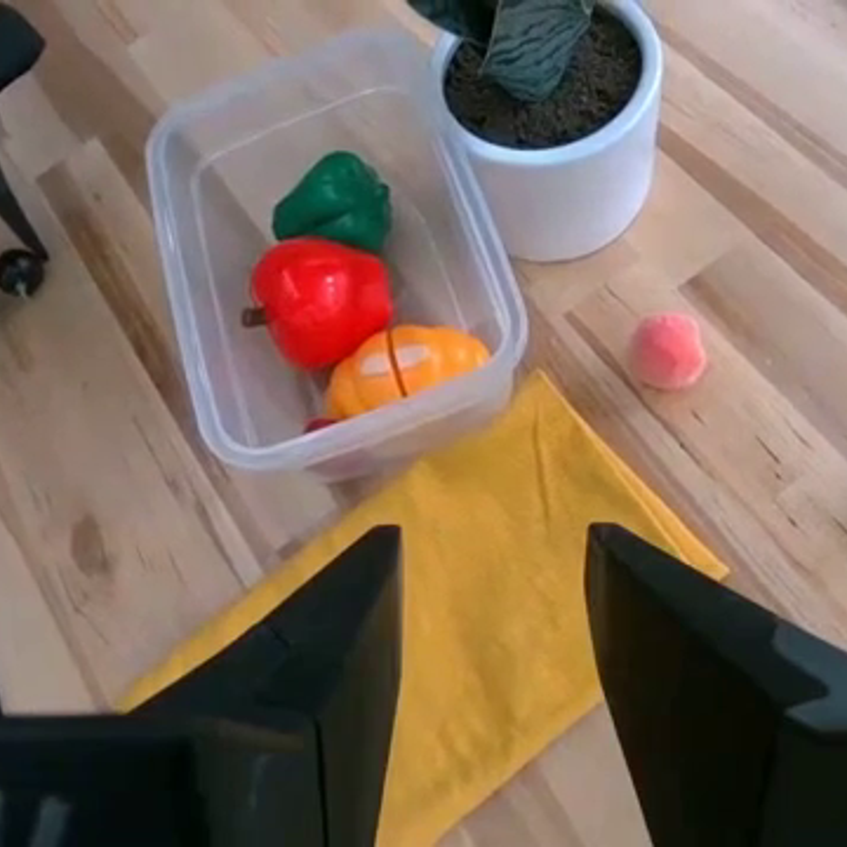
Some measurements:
Gripper stays still; the white pot seen at <565, 191> moves. Left or right in the image to align?
Left
What displacement of the white pot seen at <565, 191>, in camera-frame left/right, up/down and forward/back, would make it coincide with the yellow cloth seen at <497, 502>?
2.7 centimetres to the left, 12.6 centimetres down and 0.8 centimetres forward
